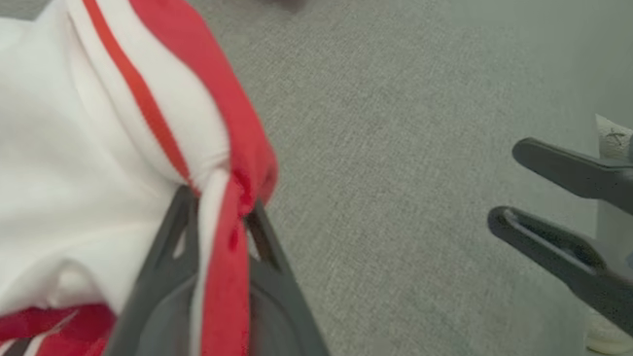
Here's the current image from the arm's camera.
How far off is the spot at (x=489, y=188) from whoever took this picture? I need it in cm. 23
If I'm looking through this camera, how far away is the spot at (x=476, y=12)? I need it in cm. 33
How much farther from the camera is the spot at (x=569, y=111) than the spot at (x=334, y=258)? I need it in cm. 14
